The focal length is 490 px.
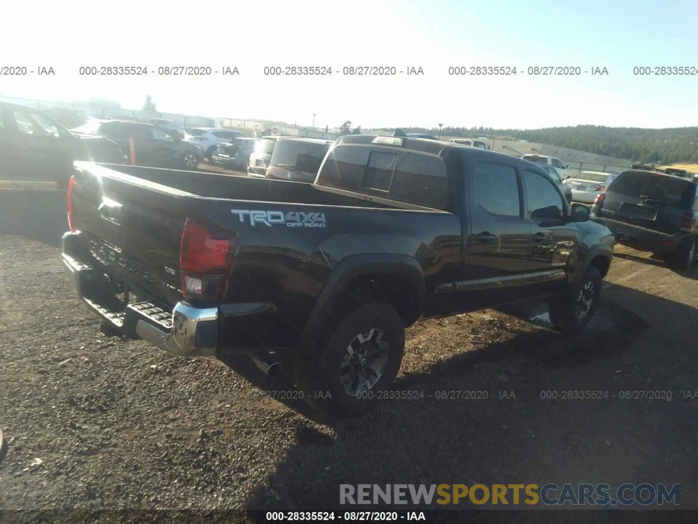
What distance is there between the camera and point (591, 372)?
4832 mm

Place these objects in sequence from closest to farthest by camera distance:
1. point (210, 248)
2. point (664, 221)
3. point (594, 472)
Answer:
point (210, 248), point (594, 472), point (664, 221)

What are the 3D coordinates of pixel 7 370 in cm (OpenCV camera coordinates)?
(-253, 80, 367)

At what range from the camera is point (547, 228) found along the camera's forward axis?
16.4 feet

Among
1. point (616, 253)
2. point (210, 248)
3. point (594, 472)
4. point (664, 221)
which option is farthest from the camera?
point (616, 253)

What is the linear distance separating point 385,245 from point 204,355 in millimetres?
1389

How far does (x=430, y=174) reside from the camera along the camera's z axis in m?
4.21

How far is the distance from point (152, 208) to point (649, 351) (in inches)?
211

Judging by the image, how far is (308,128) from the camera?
46750mm

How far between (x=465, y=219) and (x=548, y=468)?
74.9 inches

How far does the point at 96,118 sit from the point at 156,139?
622 inches

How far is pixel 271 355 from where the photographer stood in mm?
3010

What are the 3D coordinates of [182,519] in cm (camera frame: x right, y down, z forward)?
(-85, 132, 253)

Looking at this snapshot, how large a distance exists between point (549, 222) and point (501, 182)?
904 mm

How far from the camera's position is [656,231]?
956 centimetres

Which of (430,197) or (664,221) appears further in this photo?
(664,221)

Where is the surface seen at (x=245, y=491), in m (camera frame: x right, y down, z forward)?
(-0.58, 1.28, 2.77)

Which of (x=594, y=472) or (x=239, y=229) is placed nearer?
(x=239, y=229)

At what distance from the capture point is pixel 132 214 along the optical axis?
3.08m

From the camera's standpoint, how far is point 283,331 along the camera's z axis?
9.76 feet

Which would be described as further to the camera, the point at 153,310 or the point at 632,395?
the point at 632,395

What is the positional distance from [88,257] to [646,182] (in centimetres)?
1018

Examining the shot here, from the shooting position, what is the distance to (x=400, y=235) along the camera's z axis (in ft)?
11.5
